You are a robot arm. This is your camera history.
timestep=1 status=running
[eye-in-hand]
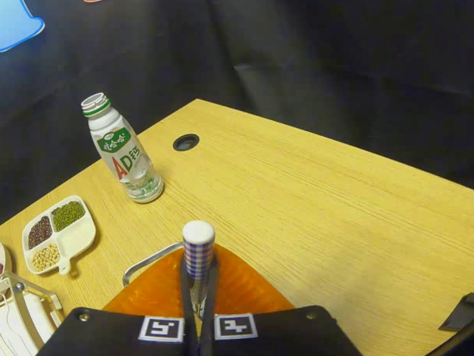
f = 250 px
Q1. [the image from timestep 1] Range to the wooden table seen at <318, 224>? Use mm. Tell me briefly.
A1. Looks like 292 mm.

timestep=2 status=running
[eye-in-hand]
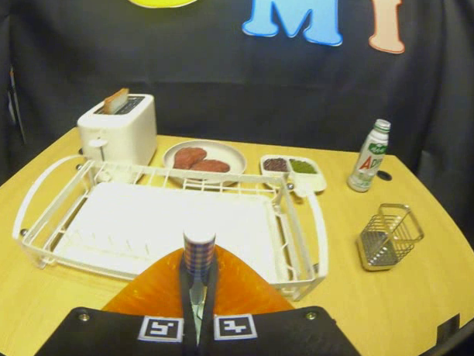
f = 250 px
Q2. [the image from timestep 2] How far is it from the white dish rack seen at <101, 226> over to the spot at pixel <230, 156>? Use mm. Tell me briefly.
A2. Looks like 378 mm.

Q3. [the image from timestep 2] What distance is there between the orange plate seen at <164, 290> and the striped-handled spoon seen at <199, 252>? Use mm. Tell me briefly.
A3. 25 mm

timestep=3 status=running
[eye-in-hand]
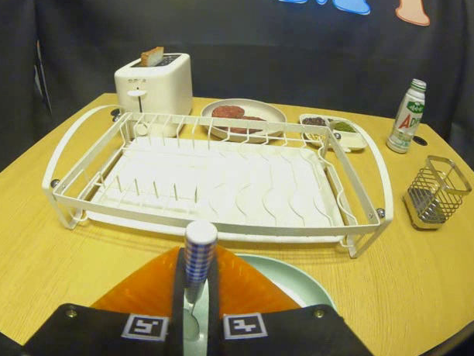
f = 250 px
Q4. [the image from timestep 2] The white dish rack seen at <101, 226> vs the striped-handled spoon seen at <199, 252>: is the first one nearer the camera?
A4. no

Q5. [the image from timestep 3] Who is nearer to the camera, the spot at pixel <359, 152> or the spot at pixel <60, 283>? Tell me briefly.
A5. The spot at pixel <60, 283>.

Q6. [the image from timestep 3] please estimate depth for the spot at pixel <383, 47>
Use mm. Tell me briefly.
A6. It's about 673 mm away.

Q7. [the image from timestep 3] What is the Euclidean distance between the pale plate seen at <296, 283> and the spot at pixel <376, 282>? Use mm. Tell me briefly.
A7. 118 mm

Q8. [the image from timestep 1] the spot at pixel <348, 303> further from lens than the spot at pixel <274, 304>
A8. yes

